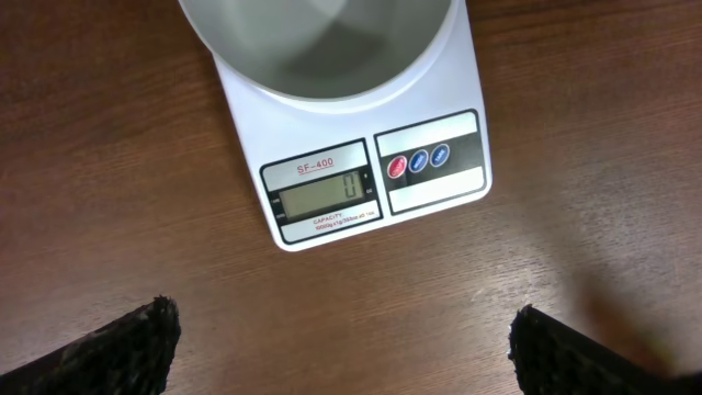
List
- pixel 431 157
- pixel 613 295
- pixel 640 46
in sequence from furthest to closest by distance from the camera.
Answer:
pixel 613 295 → pixel 640 46 → pixel 431 157

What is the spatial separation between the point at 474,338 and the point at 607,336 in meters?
0.117

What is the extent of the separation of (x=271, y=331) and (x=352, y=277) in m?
0.072

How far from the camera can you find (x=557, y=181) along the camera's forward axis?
264 millimetres

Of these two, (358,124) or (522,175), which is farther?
(522,175)

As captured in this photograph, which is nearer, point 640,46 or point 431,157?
point 431,157

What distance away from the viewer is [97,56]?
21.8 cm

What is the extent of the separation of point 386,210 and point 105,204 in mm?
186

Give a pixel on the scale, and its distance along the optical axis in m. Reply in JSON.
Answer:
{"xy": [433, 195], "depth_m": 0.239}

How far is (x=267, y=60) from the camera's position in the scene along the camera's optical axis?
18.3 centimetres

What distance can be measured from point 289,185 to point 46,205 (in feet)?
0.528

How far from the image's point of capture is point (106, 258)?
240 mm

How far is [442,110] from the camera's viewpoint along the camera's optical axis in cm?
22.2

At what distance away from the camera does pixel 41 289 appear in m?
0.239

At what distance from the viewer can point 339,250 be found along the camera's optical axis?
256mm

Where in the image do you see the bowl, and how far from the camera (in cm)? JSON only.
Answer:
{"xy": [319, 45], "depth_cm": 18.9}

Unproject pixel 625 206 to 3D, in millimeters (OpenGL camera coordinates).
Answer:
(212, -7, -273)

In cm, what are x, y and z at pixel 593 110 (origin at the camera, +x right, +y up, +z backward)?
(17.6, 6.4, -25.7)

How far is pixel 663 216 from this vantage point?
278mm
